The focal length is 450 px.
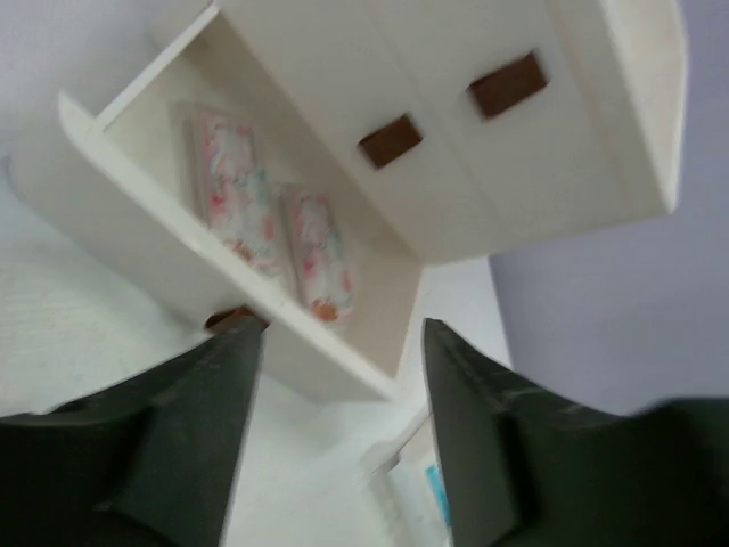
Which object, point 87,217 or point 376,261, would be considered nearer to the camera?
point 87,217

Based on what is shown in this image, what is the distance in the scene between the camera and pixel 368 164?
12.15 inches

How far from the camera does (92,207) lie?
0.677 feet

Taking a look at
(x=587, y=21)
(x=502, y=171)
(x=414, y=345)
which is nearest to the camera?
(x=587, y=21)

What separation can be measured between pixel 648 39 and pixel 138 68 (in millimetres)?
377

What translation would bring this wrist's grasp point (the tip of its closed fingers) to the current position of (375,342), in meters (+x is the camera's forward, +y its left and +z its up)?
(0.207, -0.021, -0.034)

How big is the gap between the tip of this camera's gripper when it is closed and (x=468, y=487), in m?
0.074

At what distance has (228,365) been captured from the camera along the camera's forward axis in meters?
0.113

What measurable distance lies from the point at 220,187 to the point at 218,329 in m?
0.111

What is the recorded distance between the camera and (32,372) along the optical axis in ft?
0.693

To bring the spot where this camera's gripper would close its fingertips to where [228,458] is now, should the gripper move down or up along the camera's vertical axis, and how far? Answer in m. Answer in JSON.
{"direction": "down", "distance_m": 0.029}

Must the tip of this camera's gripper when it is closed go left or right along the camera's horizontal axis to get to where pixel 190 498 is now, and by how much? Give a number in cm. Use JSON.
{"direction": "left", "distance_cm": 2.8}

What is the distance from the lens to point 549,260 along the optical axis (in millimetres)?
682

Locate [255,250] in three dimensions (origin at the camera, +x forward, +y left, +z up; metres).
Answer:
(0.326, 0.073, 0.020)

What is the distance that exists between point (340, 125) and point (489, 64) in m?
0.100

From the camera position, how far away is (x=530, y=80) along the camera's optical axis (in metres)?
0.227

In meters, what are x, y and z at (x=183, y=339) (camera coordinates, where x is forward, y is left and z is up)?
(0.273, 0.105, -0.037)

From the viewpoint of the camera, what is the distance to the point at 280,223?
0.350 metres

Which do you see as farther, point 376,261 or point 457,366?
point 376,261

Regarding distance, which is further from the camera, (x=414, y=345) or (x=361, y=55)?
(x=414, y=345)

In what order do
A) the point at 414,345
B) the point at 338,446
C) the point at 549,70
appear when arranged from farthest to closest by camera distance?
the point at 414,345, the point at 338,446, the point at 549,70

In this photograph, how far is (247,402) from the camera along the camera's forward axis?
132 millimetres

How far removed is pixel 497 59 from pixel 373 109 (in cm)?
7.7

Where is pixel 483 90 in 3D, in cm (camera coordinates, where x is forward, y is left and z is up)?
(23.8, -6.8, 10.0)

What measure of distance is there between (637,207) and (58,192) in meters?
0.322

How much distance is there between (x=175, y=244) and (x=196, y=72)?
0.161 metres

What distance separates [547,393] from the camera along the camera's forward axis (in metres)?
0.085
